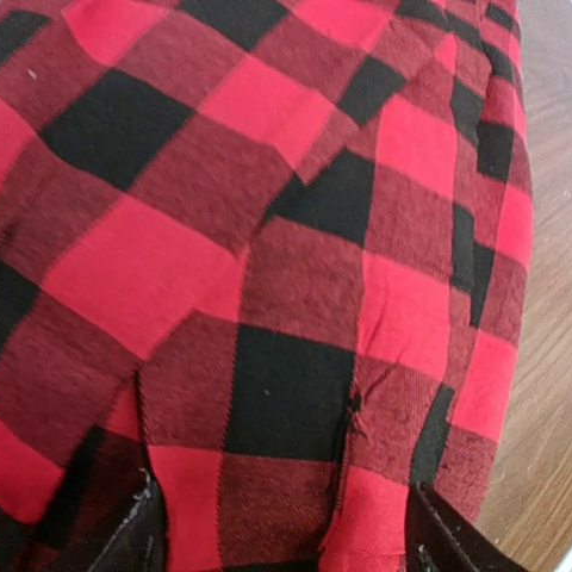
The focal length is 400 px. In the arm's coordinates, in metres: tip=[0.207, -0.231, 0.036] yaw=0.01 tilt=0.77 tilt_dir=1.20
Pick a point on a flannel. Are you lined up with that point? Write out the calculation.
Flannel: pixel (211, 238)
Where the gripper would land if lowered vertically: (266, 494)
Error right in the picture ≈ -0.019 m
Error up in the picture ≈ 0.073 m
Picture right, in the arm's axes = (cos(yaw), sin(yaw)) = (cos(0.01), sin(0.01)) = (1.000, 0.010)
Picture up, in the arm's axes = (-sin(yaw), cos(yaw)) = (-0.010, 1.000)
Move = error right × picture right + error up × picture up = -0.019 × (1.000, 0.010) + 0.073 × (-0.010, 1.000) = (-0.020, 0.073) m
Goal = tip + move = (0.207, -0.231) + (-0.020, 0.073) = (0.187, -0.158) m
Distance to move = √((-0.020)² + 0.073²) = 0.076 m
Lined up (within 0.02 m)? 0.076 ≥ 0.02, so no
